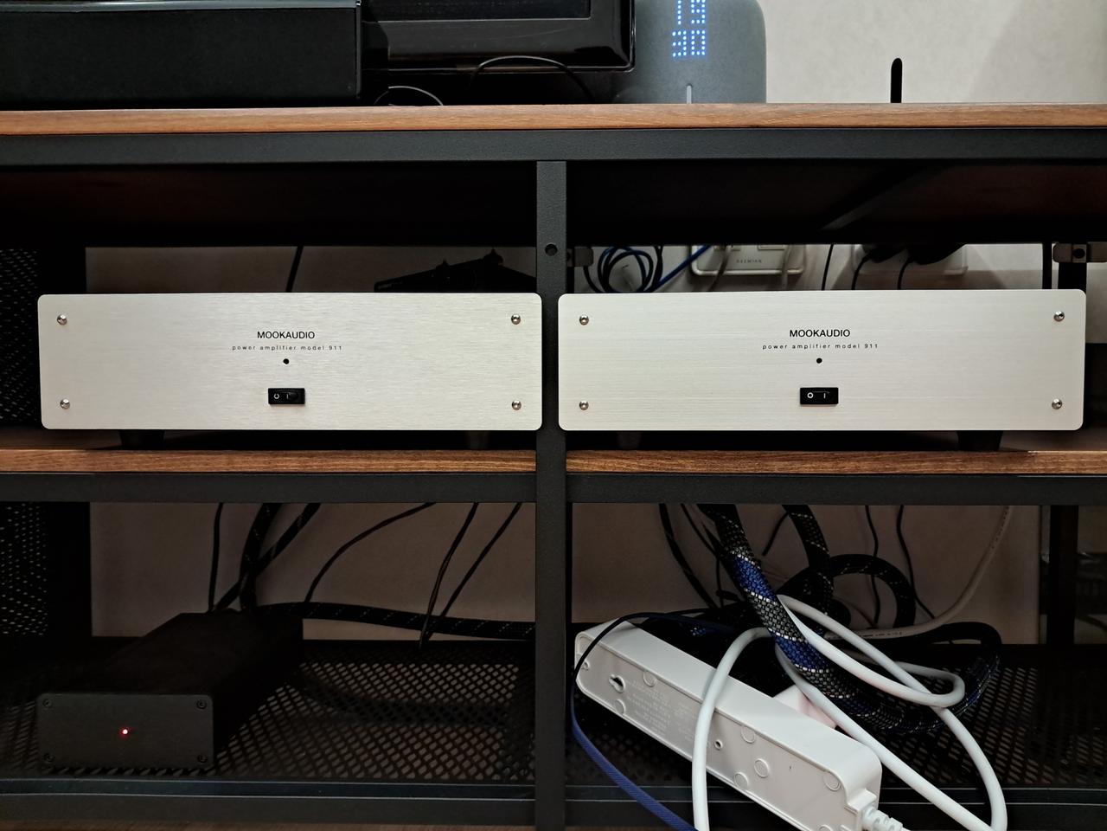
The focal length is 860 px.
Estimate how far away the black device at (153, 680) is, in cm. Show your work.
Endpoints: (43, 693), (271, 692)
True size ~ 23.6 cm
Size in pixels = sqrt((271 - 43)**2 + (693 - 692)**2) = 228 px
Distance from the camera = focal length * true size / size in pixels = 860 * 23.6 / 228 = 89.0 cm
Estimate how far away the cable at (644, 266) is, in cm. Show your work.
Endpoints: (584, 274), (710, 247)
True size ~ 16.8 cm
Size in pixels = sqrt((710 - 584)**2 + (274 - 247)**2) = 129 px
Distance from the camera = focal length * true size / size in pixels = 860 * 16.8 / 129 = 112.0 cm
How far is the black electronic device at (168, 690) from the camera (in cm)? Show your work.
Endpoints: (42, 693), (270, 691)
True size ~ 23.6 cm
Size in pixels = sqrt((270 - 42)**2 + (693 - 691)**2) = 228 px
Distance from the camera = focal length * true size / size in pixels = 860 * 23.6 / 228 = 89.0 cm
